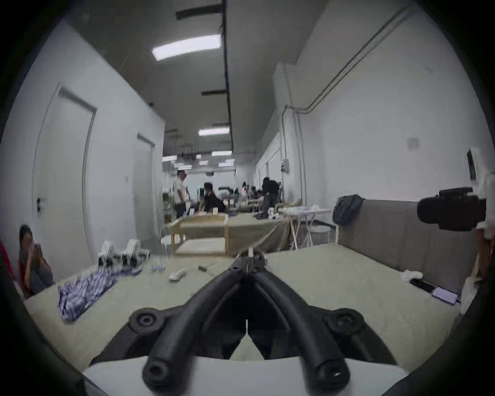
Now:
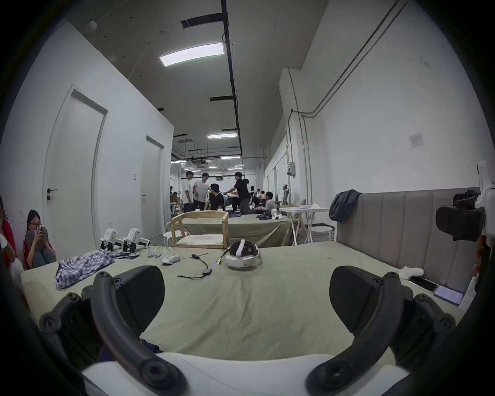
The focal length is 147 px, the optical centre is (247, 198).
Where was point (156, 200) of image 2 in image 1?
[149, 202]
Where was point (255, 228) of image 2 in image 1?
[254, 229]
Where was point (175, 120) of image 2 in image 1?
[166, 115]
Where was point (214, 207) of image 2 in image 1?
[208, 206]
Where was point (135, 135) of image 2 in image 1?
[126, 134]
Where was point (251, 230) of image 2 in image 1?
[250, 231]
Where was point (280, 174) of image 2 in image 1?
[273, 170]
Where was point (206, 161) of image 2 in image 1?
[196, 157]
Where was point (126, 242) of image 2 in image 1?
[126, 256]
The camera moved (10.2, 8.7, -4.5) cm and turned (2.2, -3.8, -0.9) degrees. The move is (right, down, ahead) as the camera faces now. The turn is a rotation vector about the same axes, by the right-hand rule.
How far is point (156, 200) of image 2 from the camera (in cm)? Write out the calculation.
Match in image 1: (149, 202)
Lens distortion: too large to triangulate
Depth ~ 322.0 cm
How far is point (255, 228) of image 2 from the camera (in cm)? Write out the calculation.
Match in image 1: (254, 229)
Lens distortion: small
Without the rotation = (254, 229) rotated by (-2.2, 3.8, 0.9) degrees = (263, 235)
Shift in x = 263 - 255 = 8 px, too small to triangulate
Depth ~ 212.1 cm
